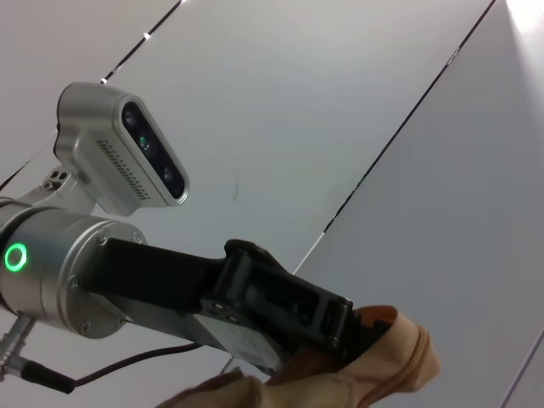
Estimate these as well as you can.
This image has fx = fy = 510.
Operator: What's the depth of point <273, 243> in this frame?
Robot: ~31 in.
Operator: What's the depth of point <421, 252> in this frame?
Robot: ~27 in.
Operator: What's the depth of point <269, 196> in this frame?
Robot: ~30 in.
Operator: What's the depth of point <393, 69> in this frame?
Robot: ~34 in.
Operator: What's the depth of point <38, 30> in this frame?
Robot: ~24 in.
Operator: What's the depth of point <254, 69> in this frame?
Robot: ~29 in.
